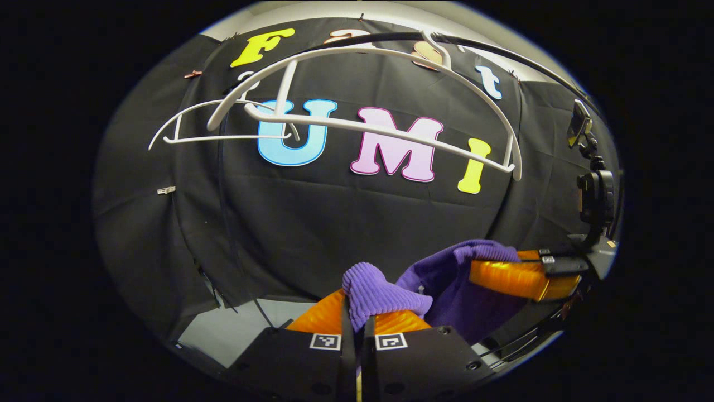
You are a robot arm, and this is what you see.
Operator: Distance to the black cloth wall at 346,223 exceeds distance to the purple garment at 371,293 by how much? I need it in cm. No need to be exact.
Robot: 61 cm.
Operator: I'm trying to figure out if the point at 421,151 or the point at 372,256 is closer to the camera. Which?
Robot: The point at 421,151.
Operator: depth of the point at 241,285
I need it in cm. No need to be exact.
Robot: 83 cm.
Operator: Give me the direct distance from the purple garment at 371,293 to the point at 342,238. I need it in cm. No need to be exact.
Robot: 65 cm.
